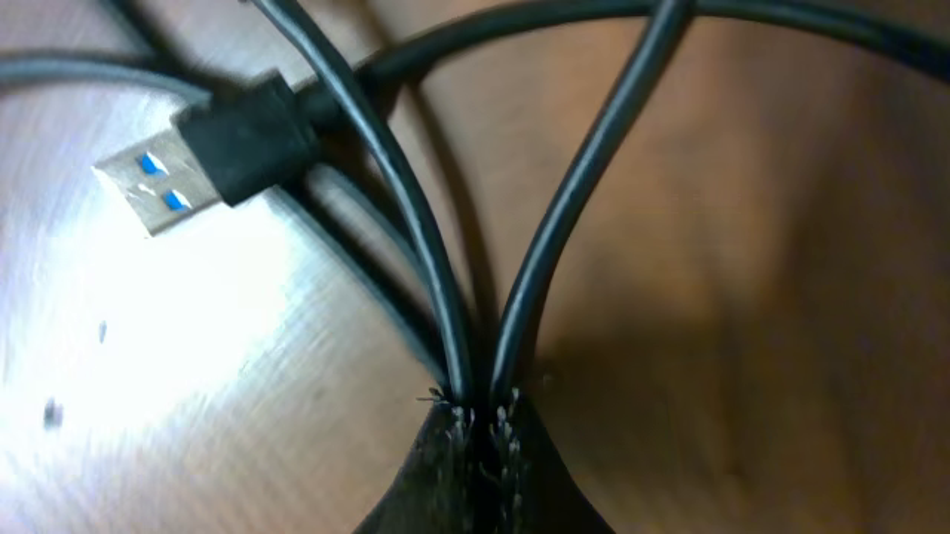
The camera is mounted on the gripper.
How wide must the gripper open to fit around the USB plug? (in centimetres)
1.7cm.
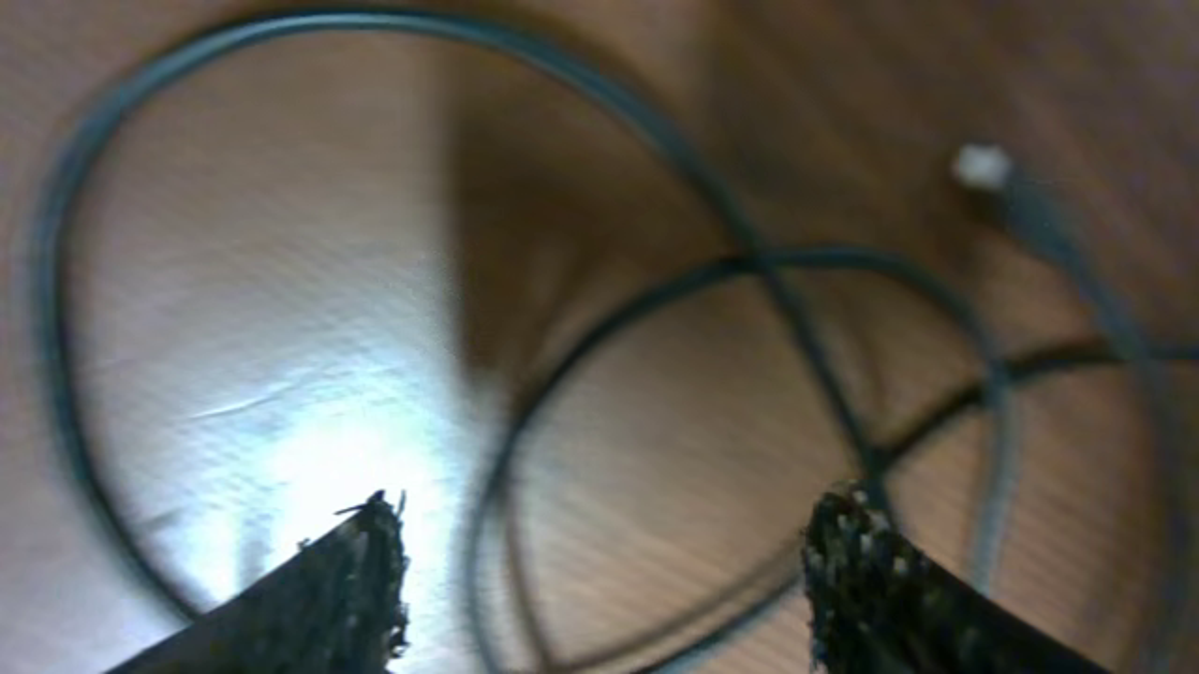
How wide must the gripper open to fit around the small plug? (in centimetres)
1.1cm.
